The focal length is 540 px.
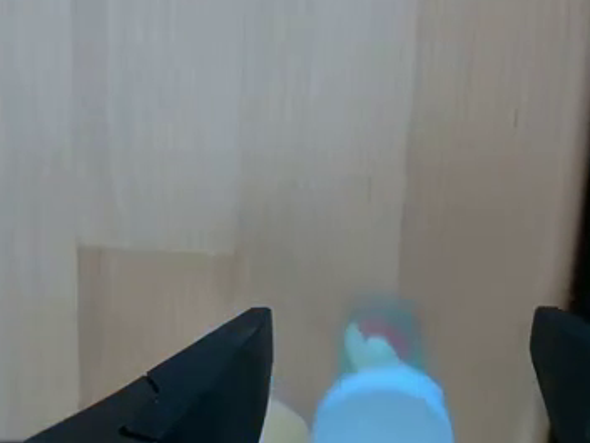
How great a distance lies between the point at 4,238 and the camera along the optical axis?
0.17 m

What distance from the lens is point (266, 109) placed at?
156 mm

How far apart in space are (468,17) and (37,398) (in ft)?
0.57

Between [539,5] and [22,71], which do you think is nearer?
[539,5]

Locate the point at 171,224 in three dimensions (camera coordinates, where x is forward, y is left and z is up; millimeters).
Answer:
(164, 36, -1)

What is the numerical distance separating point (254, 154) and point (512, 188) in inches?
2.93

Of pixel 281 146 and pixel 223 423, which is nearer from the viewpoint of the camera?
pixel 223 423

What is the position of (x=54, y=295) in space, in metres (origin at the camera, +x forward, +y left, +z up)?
(0.172, 0.073, -0.023)

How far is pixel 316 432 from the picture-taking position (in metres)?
0.10

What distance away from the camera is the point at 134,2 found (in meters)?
0.16

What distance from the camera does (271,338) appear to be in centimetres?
10.2

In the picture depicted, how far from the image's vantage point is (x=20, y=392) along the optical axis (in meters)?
0.18

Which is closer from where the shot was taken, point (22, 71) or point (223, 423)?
point (223, 423)

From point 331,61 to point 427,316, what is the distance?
0.08 m

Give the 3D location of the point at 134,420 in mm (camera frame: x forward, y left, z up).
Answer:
(63, 18, -23)

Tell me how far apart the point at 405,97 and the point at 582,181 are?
0.06 m

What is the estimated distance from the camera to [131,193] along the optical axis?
16.5 centimetres

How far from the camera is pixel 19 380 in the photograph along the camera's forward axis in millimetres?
177

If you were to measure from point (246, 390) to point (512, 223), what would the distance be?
0.10 m

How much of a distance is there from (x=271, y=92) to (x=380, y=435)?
0.321 feet

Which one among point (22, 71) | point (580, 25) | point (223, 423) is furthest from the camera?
point (22, 71)

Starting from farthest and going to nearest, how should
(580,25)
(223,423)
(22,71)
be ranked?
(22,71), (580,25), (223,423)

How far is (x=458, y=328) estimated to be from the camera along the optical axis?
6.15 inches
